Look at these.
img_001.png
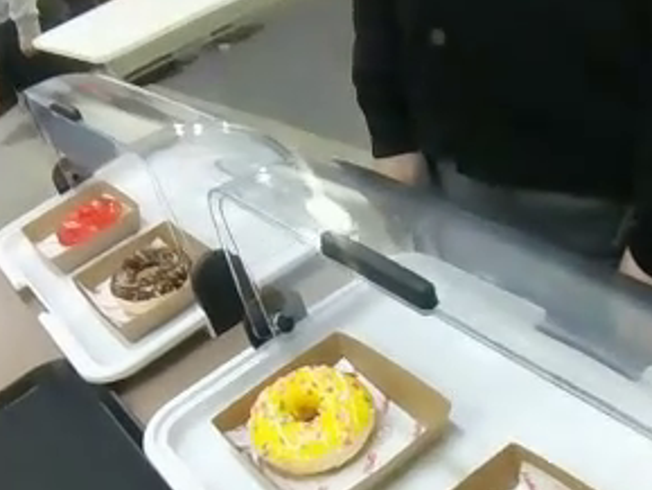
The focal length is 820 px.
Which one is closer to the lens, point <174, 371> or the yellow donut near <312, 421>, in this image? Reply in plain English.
Looking at point <174, 371> and the yellow donut near <312, 421>, the camera sits closer to the yellow donut near <312, 421>.

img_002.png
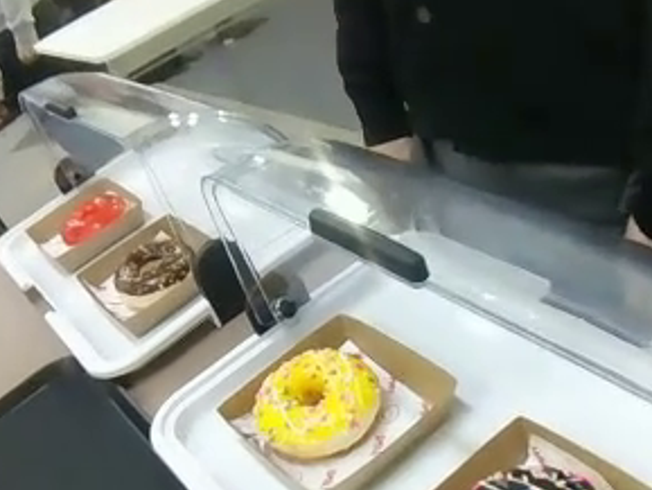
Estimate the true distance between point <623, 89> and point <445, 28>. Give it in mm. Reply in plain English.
The distance from point <623, 89> to point <445, 28> is 137 mm.

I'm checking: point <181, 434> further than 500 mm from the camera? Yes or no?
yes

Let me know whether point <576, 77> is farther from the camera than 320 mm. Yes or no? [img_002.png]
yes

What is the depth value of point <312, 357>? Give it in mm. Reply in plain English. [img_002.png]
The distance between the lens and point <312, 357> is 590 mm.

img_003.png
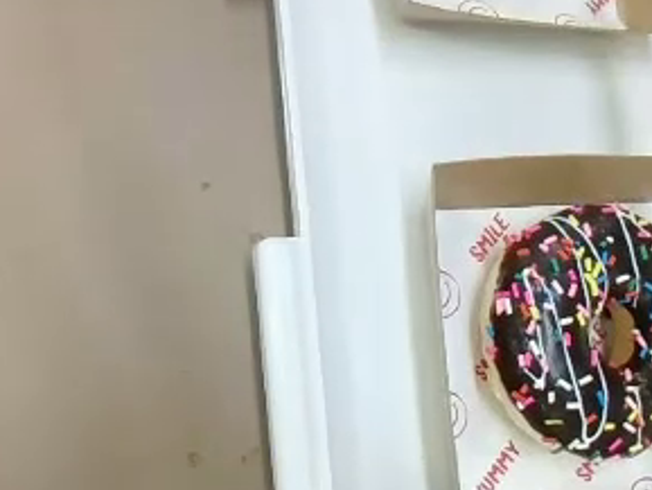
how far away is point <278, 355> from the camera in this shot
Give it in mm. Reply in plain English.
In camera coordinates, point <278, 355> has a depth of 250 mm.

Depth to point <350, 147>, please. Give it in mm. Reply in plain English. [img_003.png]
Looking through the camera, point <350, 147> is about 268 mm away.

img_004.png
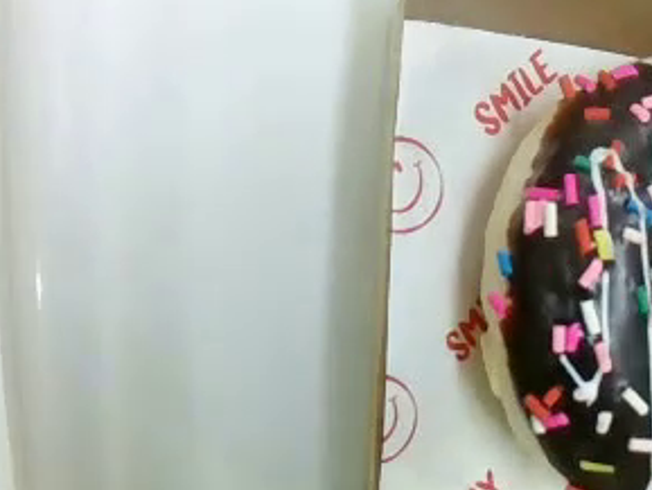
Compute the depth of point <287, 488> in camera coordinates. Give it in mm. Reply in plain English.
In this image, the depth of point <287, 488> is roughly 156 mm.

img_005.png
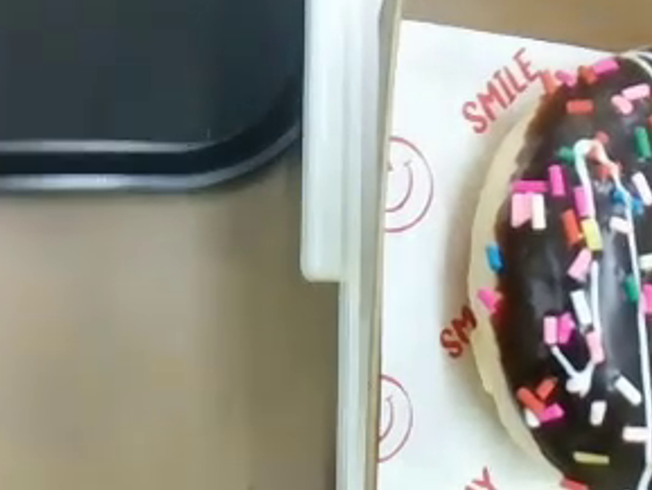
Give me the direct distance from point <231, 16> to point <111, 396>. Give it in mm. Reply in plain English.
Going straight from point <231, 16> to point <111, 396> covers 122 mm.

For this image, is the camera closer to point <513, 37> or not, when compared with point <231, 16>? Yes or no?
yes

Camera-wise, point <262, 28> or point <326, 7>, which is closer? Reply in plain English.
Comparing how far point <262, 28> and point <326, 7> are from the camera, the nearer is point <326, 7>.

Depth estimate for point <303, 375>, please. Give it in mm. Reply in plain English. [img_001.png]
The camera depth at point <303, 375> is 597 mm.

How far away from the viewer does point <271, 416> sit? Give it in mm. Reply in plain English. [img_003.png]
The distance between the lens and point <271, 416> is 248 mm.

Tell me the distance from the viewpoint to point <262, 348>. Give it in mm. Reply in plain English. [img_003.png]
From where the picture was taken, point <262, 348> is about 257 mm away.

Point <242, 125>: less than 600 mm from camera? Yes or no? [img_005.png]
yes

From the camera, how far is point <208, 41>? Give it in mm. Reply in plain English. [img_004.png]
The distance between the lens and point <208, 41> is 147 mm.

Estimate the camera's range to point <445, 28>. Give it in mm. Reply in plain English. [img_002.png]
The z-distance from the camera to point <445, 28> is 592 mm.

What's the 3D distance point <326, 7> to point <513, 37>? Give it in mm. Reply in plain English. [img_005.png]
The direct distance between point <326, 7> and point <513, 37> works out to 54 mm.

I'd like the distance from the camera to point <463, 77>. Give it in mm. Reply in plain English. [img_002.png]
The distance between the lens and point <463, 77> is 610 mm.

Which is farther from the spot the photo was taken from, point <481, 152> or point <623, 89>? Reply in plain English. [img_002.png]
Depth comparison of point <481, 152> and point <623, 89>: the farther is point <481, 152>.

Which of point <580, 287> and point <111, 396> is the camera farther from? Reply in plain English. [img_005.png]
Comparing point <111, 396> and point <580, 287>, the more distant object is point <111, 396>.

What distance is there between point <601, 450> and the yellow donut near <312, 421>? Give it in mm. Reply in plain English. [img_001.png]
The distance from point <601, 450> to the yellow donut near <312, 421> is 198 mm.

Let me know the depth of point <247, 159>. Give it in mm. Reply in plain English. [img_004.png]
Point <247, 159> appears at a camera distance of 148 mm.

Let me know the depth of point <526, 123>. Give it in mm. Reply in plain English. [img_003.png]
The image puts point <526, 123> at a depth of 278 mm.

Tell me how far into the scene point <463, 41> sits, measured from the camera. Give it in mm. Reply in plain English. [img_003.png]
In camera coordinates, point <463, 41> has a depth of 278 mm.

